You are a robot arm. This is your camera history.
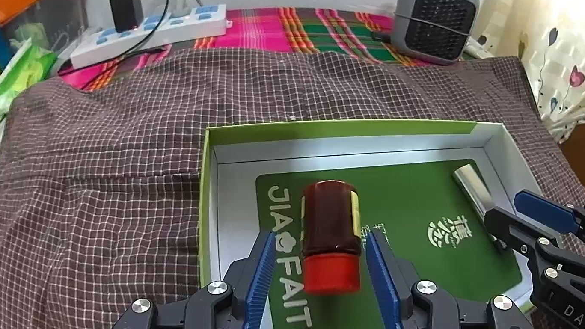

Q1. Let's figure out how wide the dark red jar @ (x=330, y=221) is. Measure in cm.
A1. ~2.8 centimetres

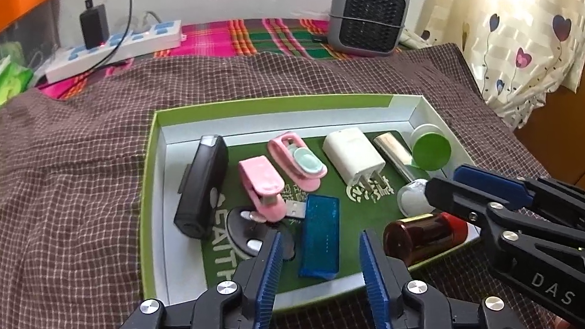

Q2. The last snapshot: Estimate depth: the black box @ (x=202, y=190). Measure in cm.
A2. ~13.9 centimetres

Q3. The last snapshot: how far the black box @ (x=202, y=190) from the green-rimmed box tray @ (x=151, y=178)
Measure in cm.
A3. ~3.7 centimetres

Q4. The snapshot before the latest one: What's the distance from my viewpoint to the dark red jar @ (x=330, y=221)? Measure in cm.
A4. ~12.2 centimetres

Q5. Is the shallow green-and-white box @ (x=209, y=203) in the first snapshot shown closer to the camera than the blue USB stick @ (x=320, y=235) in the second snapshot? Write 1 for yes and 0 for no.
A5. 1

